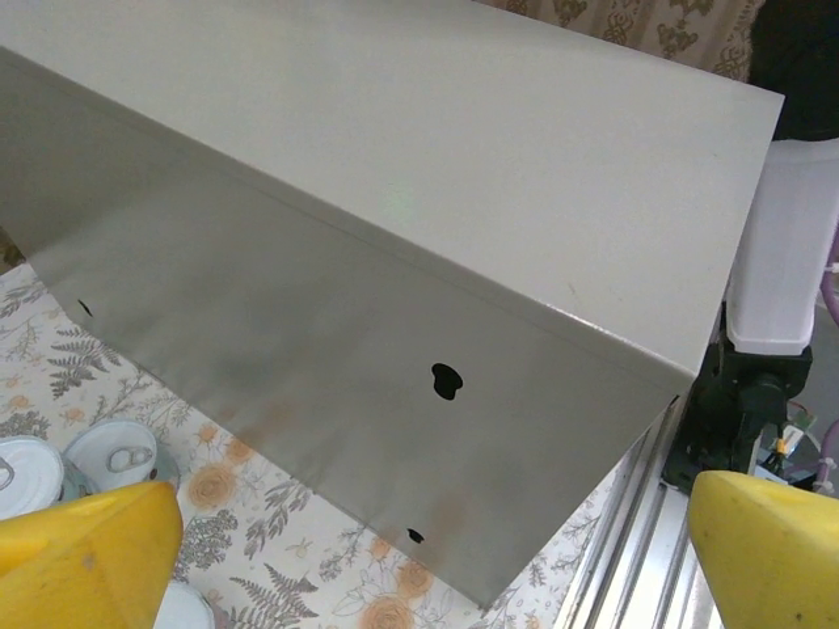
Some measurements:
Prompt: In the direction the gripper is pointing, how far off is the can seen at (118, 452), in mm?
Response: The can seen at (118, 452): 251 mm.

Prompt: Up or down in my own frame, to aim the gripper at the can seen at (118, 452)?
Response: Move down.

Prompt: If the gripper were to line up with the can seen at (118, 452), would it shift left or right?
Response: My answer: left.

